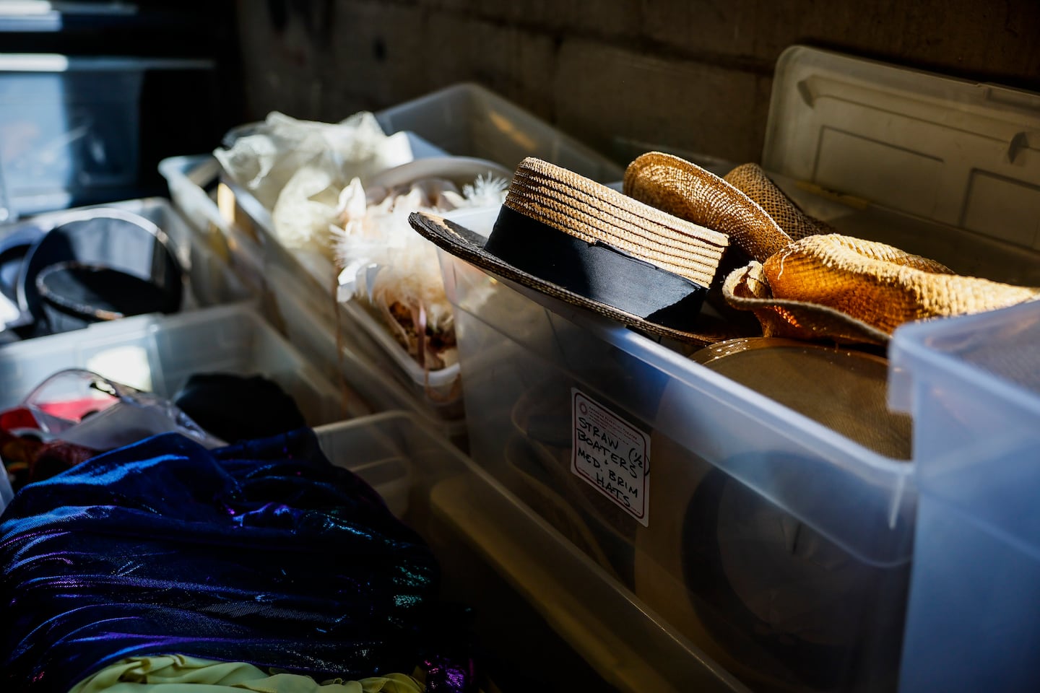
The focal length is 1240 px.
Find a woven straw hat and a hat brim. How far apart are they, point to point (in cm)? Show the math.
Woven straw hat: at (593, 252), depth ≈ 102.8 cm
Hat brim: at (508, 271), depth ≈ 103.5 cm
Offset in the image plane ≈ 7.2 cm
Depth offset = 103.5 - 102.8 = 0.7 cm
Total distance = sqrt(offset in the image plane^2 + depth offset^2) = sqrt(7.2^2 + 0.7^2) = 7.2 cm
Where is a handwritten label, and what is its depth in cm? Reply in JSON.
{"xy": [611, 456], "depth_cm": 105.5}
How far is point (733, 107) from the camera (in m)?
1.452
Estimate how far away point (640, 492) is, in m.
1.032
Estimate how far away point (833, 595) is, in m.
0.897
